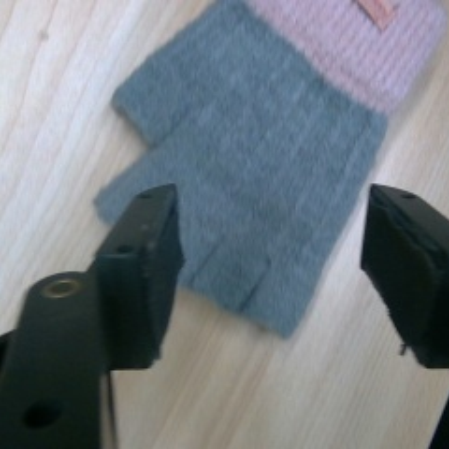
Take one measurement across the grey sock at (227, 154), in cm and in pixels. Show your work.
True size ≈ 11.3 cm
Edge pixels: (132, 79), (334, 240)
Size in pixels = √((334 − 132)² + (240 − 79)²) = 258 px
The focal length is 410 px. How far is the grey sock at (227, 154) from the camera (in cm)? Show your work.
Distance from the camera = focal length × true size ÷ size in pixels = 410 × 11.3 ÷ 258 = 18.0 cm
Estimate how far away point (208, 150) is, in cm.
17.7
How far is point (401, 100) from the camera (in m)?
0.20
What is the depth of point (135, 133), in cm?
17.5
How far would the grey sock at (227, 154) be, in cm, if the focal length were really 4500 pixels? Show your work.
Distance from the camera = focal length × true size ÷ size in pixels = 4500 × 11.3 ÷ 258 = 197.1 cm
